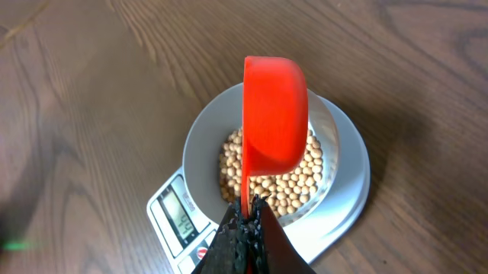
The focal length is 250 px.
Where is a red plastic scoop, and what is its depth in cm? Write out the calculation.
Location: (275, 100)
Opposite edges: (243, 136), (306, 138)
Apparent size = √((306 − 243)² + (138 − 136)²) = 63 px
Physical size ≈ 2.6 cm
Depth = focal length × physical size ÷ apparent size = 250 × 2.6 ÷ 63 = 10.3 cm
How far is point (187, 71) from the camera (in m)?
0.361
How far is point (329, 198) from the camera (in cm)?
19.2
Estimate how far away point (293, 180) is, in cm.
20.0
